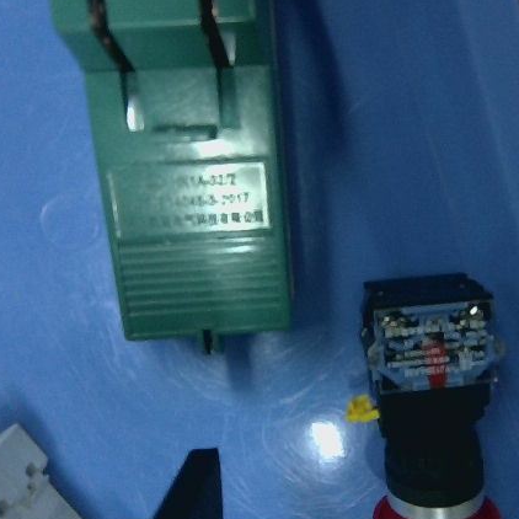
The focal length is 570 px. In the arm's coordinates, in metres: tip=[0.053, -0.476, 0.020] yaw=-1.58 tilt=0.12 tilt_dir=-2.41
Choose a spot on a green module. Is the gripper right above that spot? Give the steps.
Green module: at (167, 36)
Spot straight below the gripper: (386, 449)
Offset right in the picture ≈ -0.048 m
Offset up in the picture ≈ 0.110 m
Picture right, in the arm's axes = (cos(yaw), sin(yaw)) = (cos(-1.58), sin(-1.58)) = (-0.009, -1.000)
Picture up, in the arm's axes = (-sin(yaw), cos(yaw)) = (1.000, -0.009)
Move = offset right · picture right + offset up · picture up = -0.048 · (-0.009, -1.000) + 0.110 · (1.000, -0.009) = (0.110, 0.047) m
Target = tip + move = (0.053, -0.476) + (0.110, 0.047) = (0.163, -0.429) m
Distance to move = √(0.110² + 0.047²) = 0.120 m
Lined up (within 0.02 m)? 0.120 ≥ 0.02, so no
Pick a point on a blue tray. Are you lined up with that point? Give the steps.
Blue tray: at (424, 171)
Spot straight below the gripper: (386, 449)
Offset right in the picture ≈ 0.015 m
Offset up in the picture ≈ 0.078 m
Picture right, in the arm's axes = (cos(yaw), sin(yaw)) = (cos(-1.58), sin(-1.58)) = (-0.009, -1.000)
Picture up, in the arm's axes = (-sin(yaw), cos(yaw)) = (1.000, -0.009)
Move = offset right · picture right + offset up · picture up = 0.015 · (-0.009, -1.000) + 0.078 · (1.000, -0.009) = (0.078, -0.016) m
Target = tip + move = (0.053, -0.476) + (0.078, -0.016) = (0.131, -0.492) m
Distance to move = √(0.078² + (-0.016)²) = 0.080 m
Lined up (within 0.02 m)? 0.080 ≥ 0.02, so no
